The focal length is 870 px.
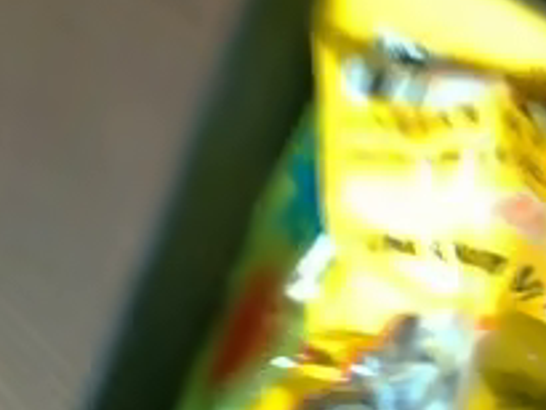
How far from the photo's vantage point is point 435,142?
15.7cm

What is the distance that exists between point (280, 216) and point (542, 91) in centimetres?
6.7

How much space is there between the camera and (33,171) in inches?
12.27

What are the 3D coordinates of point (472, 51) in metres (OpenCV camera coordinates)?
(0.035, -0.028, 0.158)

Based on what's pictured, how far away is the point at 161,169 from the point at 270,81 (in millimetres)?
109

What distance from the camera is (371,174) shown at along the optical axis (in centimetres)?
16.3

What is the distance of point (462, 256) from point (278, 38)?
0.054 m

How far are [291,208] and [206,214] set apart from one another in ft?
0.081

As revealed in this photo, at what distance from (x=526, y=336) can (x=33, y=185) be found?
20.5 cm

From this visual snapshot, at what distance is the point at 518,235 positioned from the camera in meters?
0.151

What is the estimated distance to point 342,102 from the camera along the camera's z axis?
16.7cm

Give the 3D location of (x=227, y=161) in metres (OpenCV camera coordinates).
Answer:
(-0.010, -0.009, 0.177)

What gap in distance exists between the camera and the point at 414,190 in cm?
15.9

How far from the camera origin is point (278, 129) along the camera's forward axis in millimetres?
185

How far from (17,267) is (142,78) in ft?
0.299

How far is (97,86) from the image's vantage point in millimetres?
293

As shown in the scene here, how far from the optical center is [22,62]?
31.4 cm

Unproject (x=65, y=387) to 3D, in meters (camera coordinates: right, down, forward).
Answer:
(-0.074, 0.065, 0.302)
